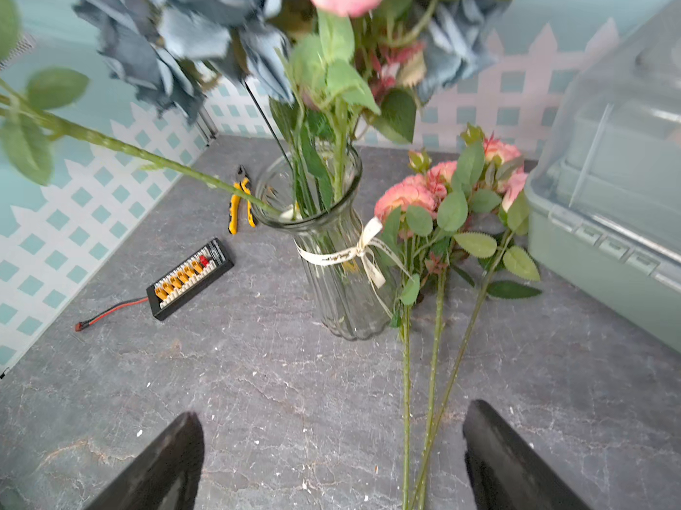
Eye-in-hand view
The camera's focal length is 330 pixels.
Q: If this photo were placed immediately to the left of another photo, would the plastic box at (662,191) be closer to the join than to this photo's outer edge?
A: yes
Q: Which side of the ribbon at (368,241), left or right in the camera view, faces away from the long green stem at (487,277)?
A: left
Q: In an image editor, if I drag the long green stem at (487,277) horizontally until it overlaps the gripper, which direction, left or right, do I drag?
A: left
